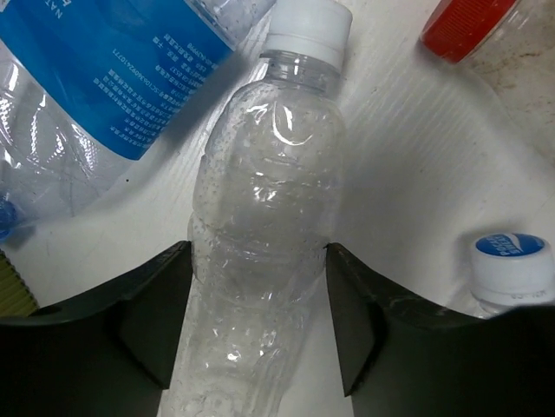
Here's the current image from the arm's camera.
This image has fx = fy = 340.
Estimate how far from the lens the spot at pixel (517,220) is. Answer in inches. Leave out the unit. 6.7
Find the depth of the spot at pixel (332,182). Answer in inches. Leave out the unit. 6.0
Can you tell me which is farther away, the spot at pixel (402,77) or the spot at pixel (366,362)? spot at pixel (402,77)
